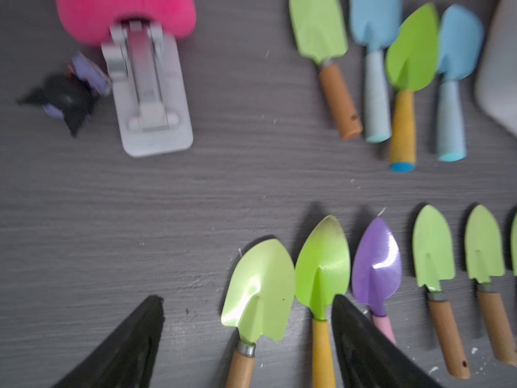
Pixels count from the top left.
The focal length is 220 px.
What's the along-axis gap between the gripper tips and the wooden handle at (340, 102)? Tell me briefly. About 18.4 cm.
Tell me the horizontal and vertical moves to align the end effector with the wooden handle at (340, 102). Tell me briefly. Go 10.6 cm to the right and 5.8 cm up.
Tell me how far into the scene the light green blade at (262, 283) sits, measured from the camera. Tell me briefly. It's roughly 23.1 cm from the lens.
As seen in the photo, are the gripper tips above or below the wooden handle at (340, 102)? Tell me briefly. In the photo, the gripper tips are below the wooden handle at (340, 102).
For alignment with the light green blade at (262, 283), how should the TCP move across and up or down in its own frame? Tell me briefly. Shift 2.2 cm to the right and 10.3 cm down.
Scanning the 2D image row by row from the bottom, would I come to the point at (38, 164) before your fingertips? No.
